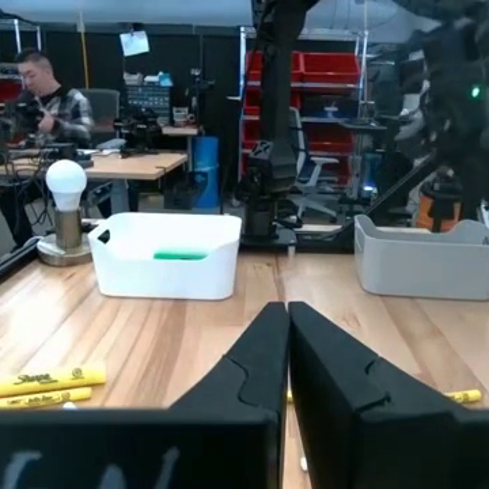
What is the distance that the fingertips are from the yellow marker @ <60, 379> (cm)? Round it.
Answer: About 35 cm straight-line.
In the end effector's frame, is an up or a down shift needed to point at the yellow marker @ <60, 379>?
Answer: The gripper should go down.
